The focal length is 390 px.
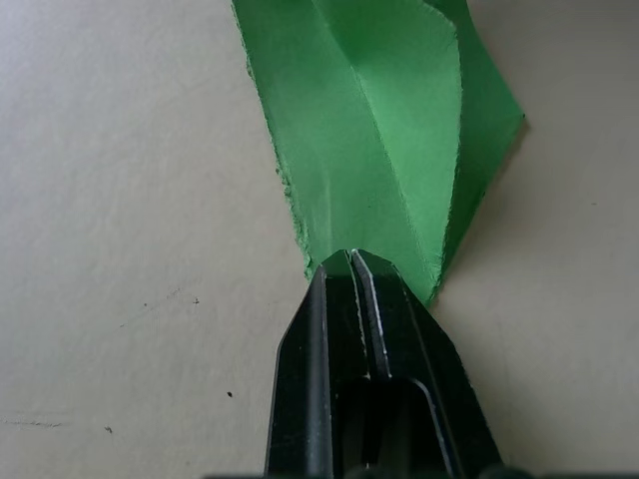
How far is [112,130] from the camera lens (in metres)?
0.129

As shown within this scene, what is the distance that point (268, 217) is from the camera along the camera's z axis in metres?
0.110

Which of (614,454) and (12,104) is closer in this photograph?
(614,454)

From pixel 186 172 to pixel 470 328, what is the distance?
0.092 meters

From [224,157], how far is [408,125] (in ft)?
0.188

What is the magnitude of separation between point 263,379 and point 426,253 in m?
0.052

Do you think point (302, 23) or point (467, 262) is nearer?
point (467, 262)

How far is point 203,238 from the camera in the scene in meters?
0.111

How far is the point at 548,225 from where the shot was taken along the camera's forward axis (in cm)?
10.3

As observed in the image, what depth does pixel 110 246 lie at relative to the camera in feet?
0.369

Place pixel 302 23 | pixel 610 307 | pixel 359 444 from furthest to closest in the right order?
pixel 302 23 > pixel 610 307 > pixel 359 444

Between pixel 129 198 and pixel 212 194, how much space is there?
0.026 meters

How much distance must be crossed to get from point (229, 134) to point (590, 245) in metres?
0.107

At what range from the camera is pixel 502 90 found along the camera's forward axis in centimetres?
11.6

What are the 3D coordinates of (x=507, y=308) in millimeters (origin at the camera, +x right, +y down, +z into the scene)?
(47, 18, 96)

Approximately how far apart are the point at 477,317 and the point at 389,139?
0.188ft

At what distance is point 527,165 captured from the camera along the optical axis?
0.109m

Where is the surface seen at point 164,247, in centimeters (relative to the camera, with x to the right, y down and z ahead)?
(-4.4, 0.3, 11.1)

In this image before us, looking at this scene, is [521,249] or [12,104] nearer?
[521,249]

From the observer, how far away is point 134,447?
91 millimetres

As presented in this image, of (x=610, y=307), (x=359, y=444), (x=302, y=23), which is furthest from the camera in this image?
(x=302, y=23)

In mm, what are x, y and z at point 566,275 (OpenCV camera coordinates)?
(62, 10, 98)

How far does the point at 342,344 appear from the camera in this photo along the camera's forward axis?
63 mm
